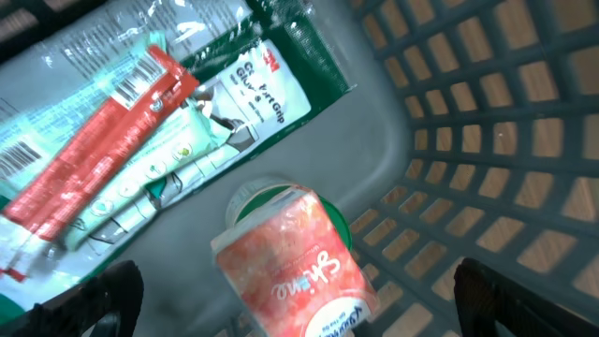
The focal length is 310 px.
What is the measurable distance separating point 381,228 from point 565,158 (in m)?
0.116

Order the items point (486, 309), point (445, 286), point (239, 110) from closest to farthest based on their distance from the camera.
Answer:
point (486, 309), point (445, 286), point (239, 110)

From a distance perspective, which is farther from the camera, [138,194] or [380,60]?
[380,60]

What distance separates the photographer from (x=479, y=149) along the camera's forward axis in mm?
194

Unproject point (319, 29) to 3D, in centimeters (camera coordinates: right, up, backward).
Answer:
(1.5, 10.7, -23.2)

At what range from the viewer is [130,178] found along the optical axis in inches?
7.14

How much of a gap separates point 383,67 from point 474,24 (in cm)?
8.3

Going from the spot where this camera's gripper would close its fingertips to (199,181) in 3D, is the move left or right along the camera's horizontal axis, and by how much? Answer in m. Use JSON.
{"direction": "left", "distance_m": 0.069}

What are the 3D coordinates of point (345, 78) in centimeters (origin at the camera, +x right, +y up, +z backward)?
(3.7, 7.4, -24.6)

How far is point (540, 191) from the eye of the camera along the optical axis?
0.157 metres

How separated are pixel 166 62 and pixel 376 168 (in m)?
0.180

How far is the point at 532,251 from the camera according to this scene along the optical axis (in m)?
0.142

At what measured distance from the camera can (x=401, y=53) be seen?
0.219 meters

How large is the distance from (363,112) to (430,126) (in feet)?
0.179

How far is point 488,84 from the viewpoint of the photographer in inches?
7.02

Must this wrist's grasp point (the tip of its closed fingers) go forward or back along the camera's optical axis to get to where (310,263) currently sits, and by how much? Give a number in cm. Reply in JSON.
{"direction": "forward", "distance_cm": 4.0}

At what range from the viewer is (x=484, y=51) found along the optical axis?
0.169 meters

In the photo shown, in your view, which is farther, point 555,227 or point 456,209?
point 456,209

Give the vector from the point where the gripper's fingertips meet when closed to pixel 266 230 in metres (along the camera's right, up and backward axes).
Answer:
(-0.014, 0.008, -0.034)

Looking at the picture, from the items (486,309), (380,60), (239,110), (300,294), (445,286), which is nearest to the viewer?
(486,309)

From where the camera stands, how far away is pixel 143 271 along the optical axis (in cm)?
22.2

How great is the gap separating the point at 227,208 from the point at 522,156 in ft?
0.637

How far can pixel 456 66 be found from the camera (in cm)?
18.9

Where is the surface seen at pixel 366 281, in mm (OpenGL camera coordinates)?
(32, -55, -149)

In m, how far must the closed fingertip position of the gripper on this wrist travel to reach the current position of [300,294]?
0.047

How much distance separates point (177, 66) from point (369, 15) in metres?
0.141

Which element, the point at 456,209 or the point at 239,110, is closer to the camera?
the point at 456,209
